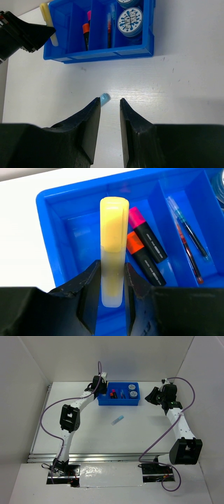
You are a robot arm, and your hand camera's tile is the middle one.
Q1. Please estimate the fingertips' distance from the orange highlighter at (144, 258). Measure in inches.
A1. 4.1 inches.

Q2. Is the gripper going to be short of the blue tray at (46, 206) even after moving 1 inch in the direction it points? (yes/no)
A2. Yes.

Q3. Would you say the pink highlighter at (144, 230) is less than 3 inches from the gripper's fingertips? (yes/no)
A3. No.

